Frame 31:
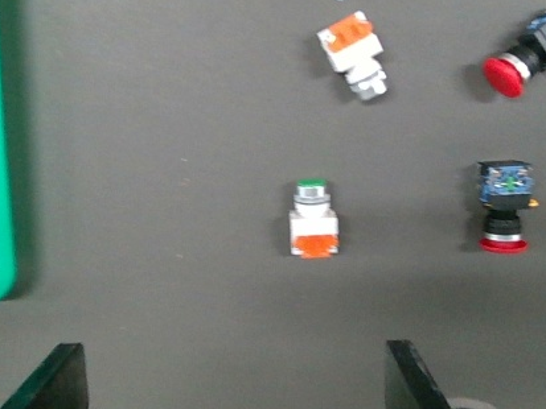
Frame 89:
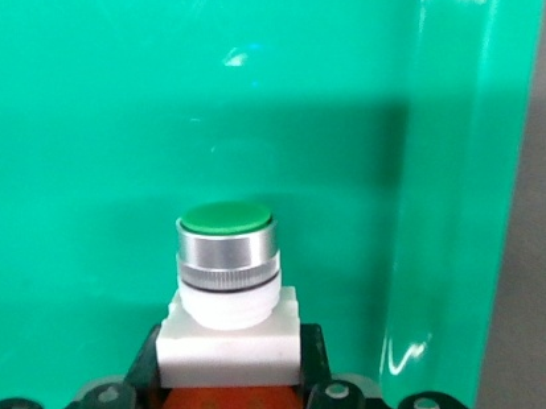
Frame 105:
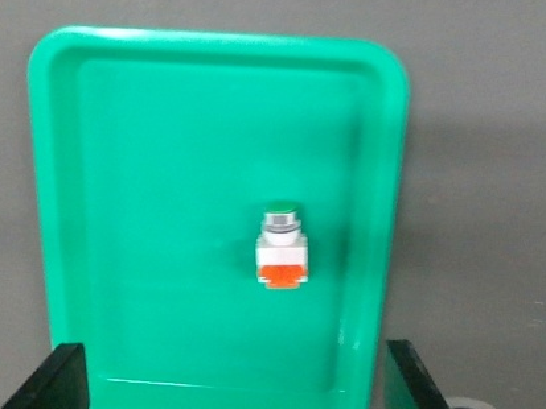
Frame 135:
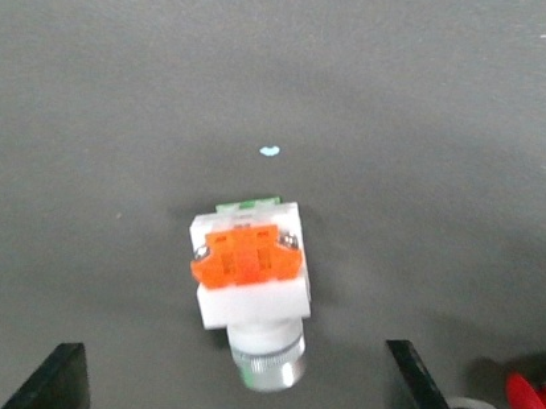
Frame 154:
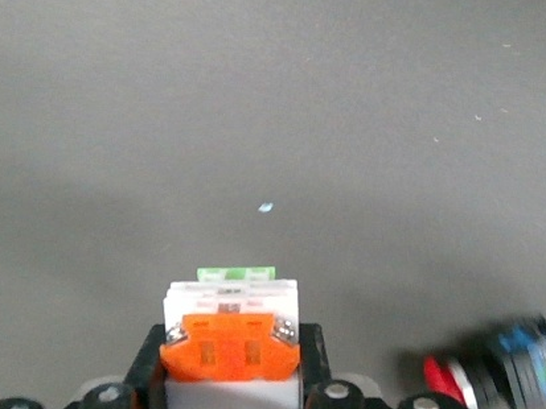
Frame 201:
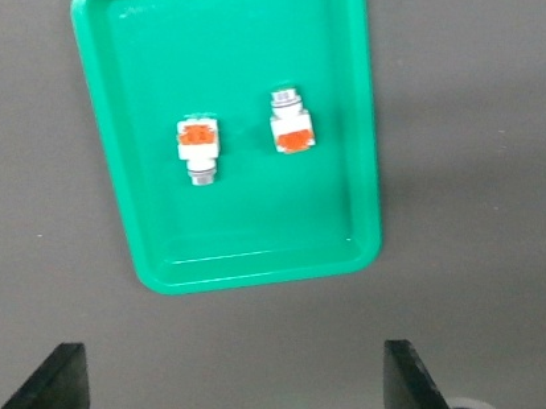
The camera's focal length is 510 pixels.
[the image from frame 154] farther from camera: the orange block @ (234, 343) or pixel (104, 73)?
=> pixel (104, 73)
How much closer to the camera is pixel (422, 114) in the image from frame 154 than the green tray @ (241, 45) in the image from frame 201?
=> 214 mm
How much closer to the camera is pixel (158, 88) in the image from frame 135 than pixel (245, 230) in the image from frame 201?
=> 386 mm
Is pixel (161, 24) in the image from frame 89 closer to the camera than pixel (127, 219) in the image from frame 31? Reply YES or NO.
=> YES
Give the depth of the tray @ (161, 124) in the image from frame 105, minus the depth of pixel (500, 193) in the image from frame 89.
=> 239 mm
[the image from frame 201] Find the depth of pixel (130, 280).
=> approximately 586 mm
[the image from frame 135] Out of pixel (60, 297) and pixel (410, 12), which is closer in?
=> pixel (410, 12)
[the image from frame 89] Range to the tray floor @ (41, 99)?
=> approximately 163 mm
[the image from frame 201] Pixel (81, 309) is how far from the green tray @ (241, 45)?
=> approximately 355 mm
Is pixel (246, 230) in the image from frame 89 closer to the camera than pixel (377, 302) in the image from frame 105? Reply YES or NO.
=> YES
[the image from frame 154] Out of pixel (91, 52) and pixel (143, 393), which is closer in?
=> pixel (143, 393)
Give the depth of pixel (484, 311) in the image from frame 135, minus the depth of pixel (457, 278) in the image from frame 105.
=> -218 mm
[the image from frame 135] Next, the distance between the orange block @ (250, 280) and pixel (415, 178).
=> approximately 71 mm
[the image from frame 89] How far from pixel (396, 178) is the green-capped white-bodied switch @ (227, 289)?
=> approximately 72 mm
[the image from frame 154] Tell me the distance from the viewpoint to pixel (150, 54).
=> approximately 270 mm
